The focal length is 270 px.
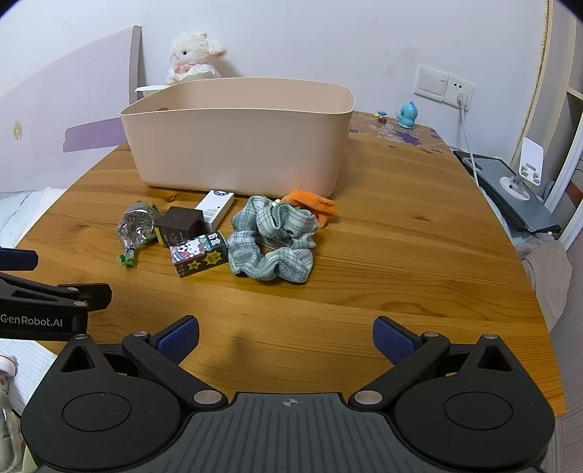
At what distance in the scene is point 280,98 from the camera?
1.313 feet

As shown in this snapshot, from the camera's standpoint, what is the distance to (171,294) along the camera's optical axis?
0.228m

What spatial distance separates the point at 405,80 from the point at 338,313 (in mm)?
669

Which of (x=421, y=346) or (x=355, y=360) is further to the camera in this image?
(x=355, y=360)

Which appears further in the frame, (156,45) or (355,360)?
(156,45)

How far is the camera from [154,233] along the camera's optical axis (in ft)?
0.867

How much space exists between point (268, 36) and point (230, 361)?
0.731 meters

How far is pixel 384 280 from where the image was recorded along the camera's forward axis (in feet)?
0.819

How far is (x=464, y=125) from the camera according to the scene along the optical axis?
61.1 centimetres

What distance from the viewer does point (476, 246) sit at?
291 mm

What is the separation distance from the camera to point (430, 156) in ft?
1.569

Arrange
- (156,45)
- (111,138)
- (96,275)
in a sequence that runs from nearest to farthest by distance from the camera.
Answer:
(96,275)
(156,45)
(111,138)

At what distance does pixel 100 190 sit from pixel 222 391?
1.224 feet

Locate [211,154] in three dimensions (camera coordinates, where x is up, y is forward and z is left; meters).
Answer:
(0.113, 0.282, 0.087)

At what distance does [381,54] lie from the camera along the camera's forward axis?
1.728ft

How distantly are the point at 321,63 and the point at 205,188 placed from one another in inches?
20.40

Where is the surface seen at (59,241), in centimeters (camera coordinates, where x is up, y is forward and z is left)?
(1.9, 27.0, 31.2)

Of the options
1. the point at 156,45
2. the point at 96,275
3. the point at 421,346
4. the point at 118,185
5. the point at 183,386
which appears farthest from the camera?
the point at 156,45

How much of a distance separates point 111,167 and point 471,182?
0.674 meters

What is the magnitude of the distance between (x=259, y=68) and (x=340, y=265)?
630mm

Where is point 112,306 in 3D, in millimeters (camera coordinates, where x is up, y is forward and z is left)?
(-48, 213, 166)

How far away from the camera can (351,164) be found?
41.2 centimetres

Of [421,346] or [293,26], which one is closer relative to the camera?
[421,346]
